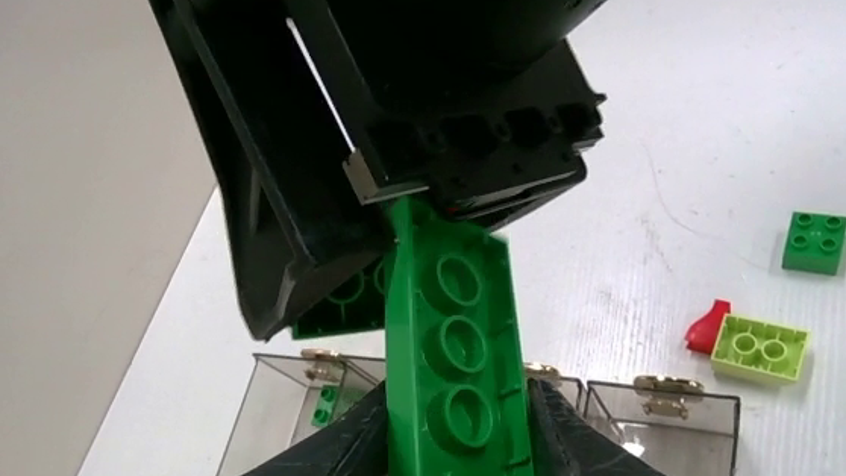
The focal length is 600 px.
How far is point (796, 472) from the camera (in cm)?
33.3
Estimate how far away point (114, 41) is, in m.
0.514
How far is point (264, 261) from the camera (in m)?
0.158
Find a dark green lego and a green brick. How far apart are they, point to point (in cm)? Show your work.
Dark green lego: pixel (816, 234), depth ≈ 36.7 cm
Green brick: pixel (763, 353), depth ≈ 34.5 cm
Difference across the image ≈ 8.6 cm
Depth difference = 36.7 − 34.5 = 2.2 cm
Distance = √(difference across the image² + depth difference²) = √(8.6² + 2.2²) = 8.9 cm
